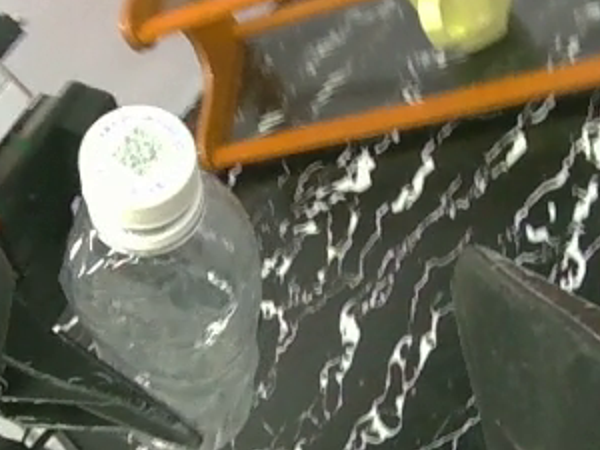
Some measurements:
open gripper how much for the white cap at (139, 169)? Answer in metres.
0.030 metres
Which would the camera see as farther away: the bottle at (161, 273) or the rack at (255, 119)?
The rack
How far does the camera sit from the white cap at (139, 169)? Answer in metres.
0.193 metres
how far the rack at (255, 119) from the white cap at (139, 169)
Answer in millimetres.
578 millimetres
